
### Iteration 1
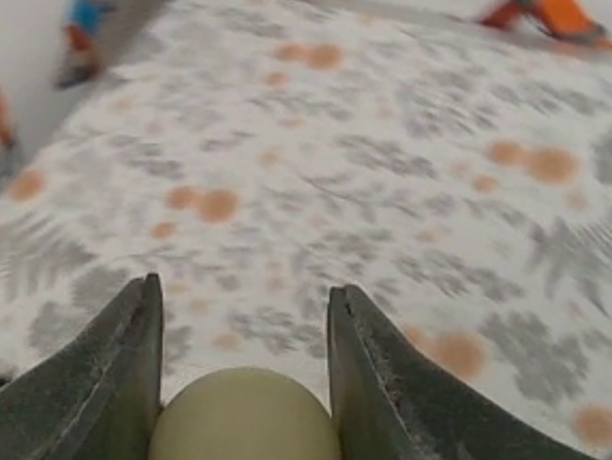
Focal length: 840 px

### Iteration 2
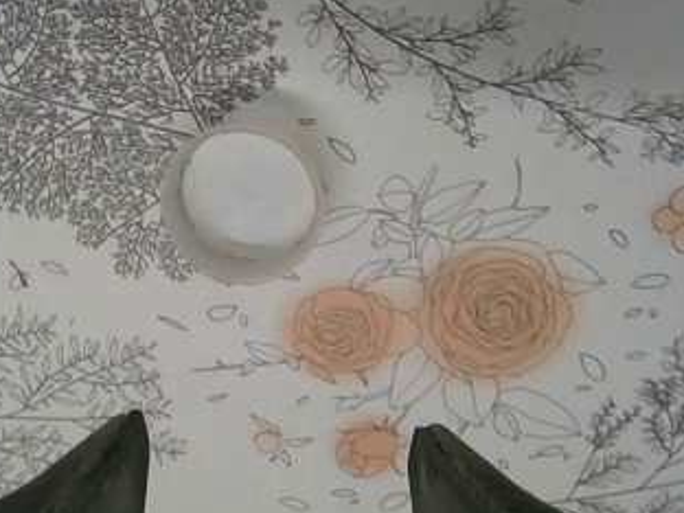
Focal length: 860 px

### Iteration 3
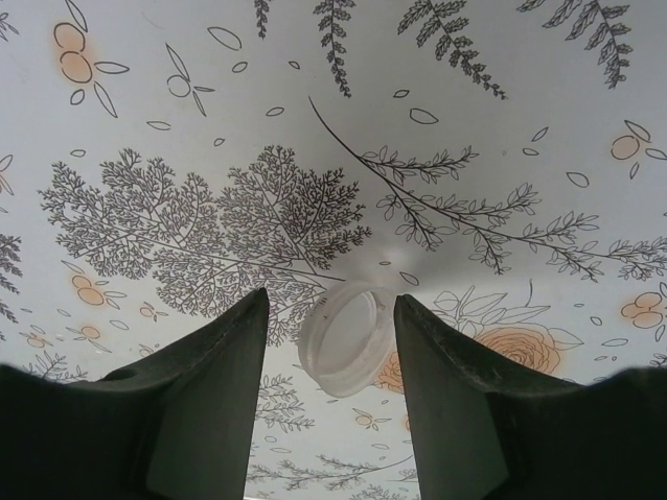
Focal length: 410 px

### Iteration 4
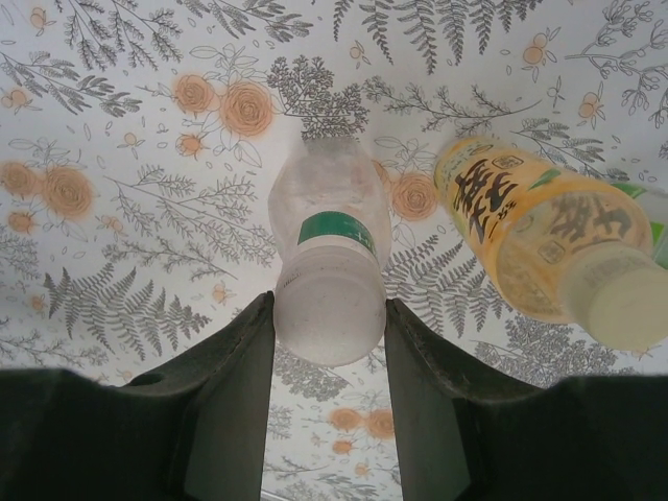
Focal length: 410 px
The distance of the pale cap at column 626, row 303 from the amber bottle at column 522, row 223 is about 2 inches.
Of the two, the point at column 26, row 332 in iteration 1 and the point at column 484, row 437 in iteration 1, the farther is the point at column 26, row 332 in iteration 1.
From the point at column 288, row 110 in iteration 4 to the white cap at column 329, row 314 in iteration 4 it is 9 inches.
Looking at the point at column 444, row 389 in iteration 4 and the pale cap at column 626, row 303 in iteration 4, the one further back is the pale cap at column 626, row 303 in iteration 4.
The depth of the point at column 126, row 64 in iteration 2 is 9 inches.
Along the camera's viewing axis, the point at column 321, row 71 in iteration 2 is 8 inches out.
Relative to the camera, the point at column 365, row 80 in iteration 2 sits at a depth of 8 inches.
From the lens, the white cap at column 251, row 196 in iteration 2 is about 9 inches away.
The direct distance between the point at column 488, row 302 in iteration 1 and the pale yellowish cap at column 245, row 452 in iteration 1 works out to 22 inches.
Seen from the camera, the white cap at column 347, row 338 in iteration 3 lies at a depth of 6 inches.
